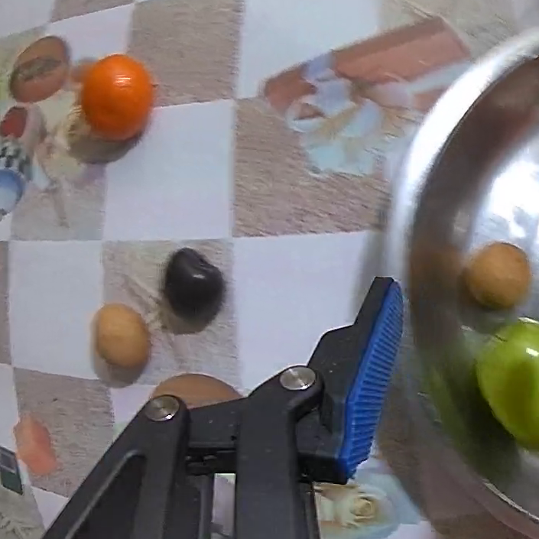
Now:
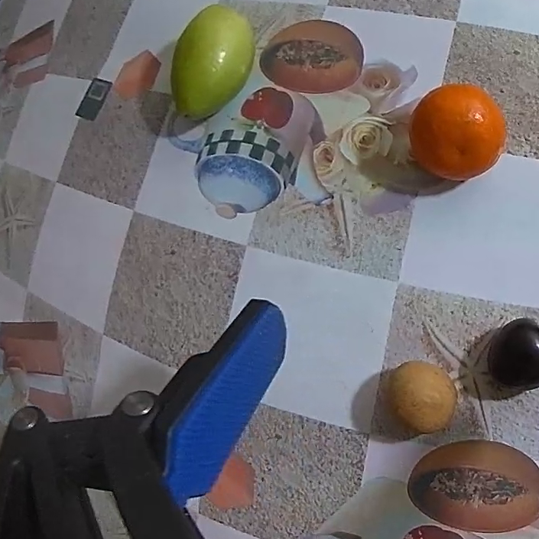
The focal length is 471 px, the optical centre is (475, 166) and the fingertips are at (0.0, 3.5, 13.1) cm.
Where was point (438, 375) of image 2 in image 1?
[121, 313]
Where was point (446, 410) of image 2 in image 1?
[131, 342]
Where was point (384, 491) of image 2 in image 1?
[123, 430]
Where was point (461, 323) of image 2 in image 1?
[151, 265]
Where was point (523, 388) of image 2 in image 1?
[205, 317]
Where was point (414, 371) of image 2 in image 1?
[104, 314]
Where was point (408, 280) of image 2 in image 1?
[109, 236]
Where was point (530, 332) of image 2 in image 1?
[182, 260]
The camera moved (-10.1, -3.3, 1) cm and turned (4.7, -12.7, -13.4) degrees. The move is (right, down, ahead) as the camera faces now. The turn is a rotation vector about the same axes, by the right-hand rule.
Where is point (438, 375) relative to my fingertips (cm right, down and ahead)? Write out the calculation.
Match in image 1: (121, 313)
Lens distortion: too large to triangulate
Estimated depth ≈ 15.0 cm
Right of the camera ≈ -1.3 cm
Down from the camera ≈ 7.2 cm
From the fingertips = (right, down, depth) − fingertips = (-1.3, 7.2, 15.0) − (0.0, 3.5, 13.1) = (-1.3, 3.7, 1.9) cm
Would closing now pinch that exact spot? no
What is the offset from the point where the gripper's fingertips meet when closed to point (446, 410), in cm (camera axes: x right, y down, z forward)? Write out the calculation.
Match in image 1: (131, 342)
Lens distortion: too large to triangulate
Estimated depth ≈ 14.4 cm
Right of the camera ≈ -1.0 cm
Down from the camera ≈ 8.3 cm
From the fingertips = (right, down, depth) − fingertips = (-1.0, 8.3, 14.4) − (0.0, 3.5, 13.1) = (-1.0, 4.8, 1.3) cm
Would closing now pinch that exact spot? no
